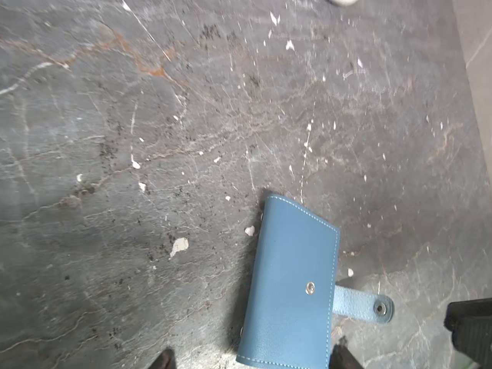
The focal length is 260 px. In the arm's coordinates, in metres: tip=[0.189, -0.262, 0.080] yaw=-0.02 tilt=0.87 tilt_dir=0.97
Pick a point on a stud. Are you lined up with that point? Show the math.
Stud: at (310, 288)
Going straight down, the gripper lands at: (188, 336)
Gap right in the picture ~ 0.084 m
Gap up in the picture ~ 0.025 m
Picture right, in the arm's axes = (cos(yaw), sin(yaw)) = (cos(-0.02), sin(-0.02)) = (1.000, -0.020)
Picture up, in the arm's axes = (-sin(yaw), cos(yaw)) = (0.020, 1.000)
Move = gap right * picture right + gap up * picture up = 0.084 * (1.000, -0.020) + 0.025 * (0.020, 1.000) = (0.085, 0.023) m
New position = tip + move = (0.189, -0.262) + (0.085, 0.023) = (0.274, -0.239) m
Length of the move = sqrt(0.085**2 + 0.023**2) = 0.088 m
Lined up (within 0.02 m)? 0.088 >= 0.02, so no
